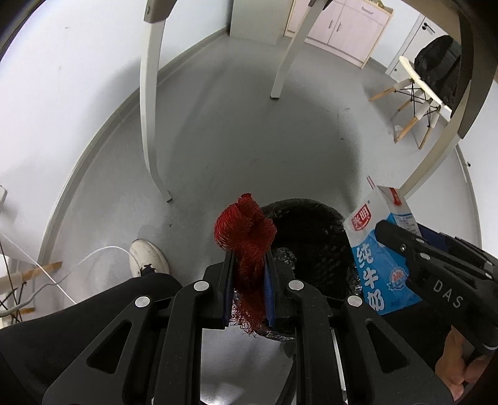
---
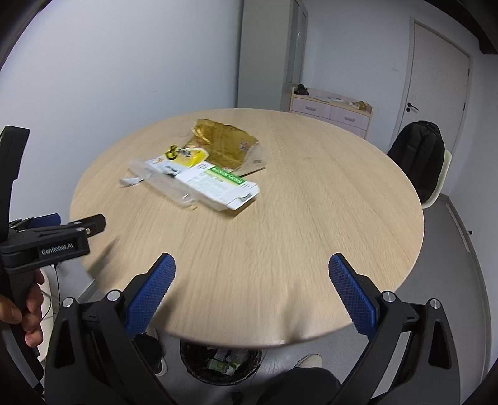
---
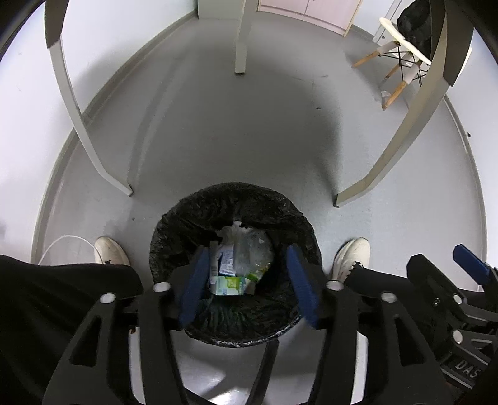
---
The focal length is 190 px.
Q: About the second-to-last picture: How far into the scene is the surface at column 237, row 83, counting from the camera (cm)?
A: 143.5 centimetres
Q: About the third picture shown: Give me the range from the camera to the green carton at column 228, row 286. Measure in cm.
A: 42.1 centimetres
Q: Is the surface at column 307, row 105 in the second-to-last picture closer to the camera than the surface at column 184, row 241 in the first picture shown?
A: nope
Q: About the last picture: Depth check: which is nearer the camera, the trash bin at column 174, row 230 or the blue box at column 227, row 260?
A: the trash bin
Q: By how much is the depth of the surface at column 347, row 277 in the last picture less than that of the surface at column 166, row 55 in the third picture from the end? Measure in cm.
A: 28.9 centimetres
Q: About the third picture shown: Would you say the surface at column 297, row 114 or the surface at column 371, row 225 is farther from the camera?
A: the surface at column 297, row 114
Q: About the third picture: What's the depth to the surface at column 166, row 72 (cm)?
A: 66.9 centimetres
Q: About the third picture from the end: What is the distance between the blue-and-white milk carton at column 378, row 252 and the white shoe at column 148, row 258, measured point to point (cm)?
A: 49.3 centimetres
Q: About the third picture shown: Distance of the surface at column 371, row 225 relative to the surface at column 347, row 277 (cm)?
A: 25.8 centimetres
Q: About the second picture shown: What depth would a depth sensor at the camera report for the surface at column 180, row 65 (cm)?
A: 83.2 centimetres
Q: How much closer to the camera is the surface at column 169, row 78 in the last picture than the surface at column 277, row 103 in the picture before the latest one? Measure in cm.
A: 67.6 centimetres
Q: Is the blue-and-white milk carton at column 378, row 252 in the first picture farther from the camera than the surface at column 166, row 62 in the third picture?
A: nope
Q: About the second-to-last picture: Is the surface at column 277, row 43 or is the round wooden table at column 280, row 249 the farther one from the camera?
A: the surface at column 277, row 43
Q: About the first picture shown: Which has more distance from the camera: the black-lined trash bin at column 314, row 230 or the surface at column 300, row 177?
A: the surface at column 300, row 177
